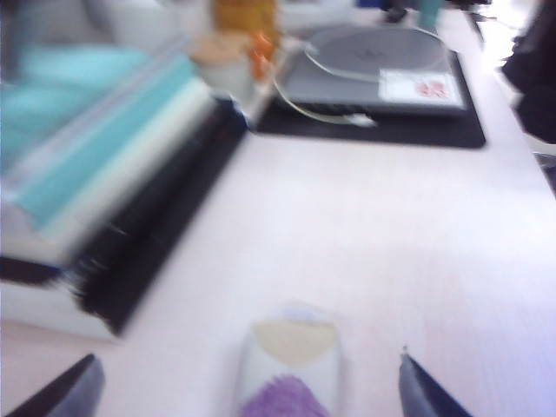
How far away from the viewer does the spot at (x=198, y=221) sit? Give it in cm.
roughly 35.1 centimetres
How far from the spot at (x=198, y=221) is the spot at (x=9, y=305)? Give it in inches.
roughly 5.8 inches
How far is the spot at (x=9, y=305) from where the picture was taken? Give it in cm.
roughly 25.8 centimetres
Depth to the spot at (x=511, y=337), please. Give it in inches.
roughly 10.0 inches
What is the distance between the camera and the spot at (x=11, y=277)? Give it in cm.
roughly 24.1 centimetres
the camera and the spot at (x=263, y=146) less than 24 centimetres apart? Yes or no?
no
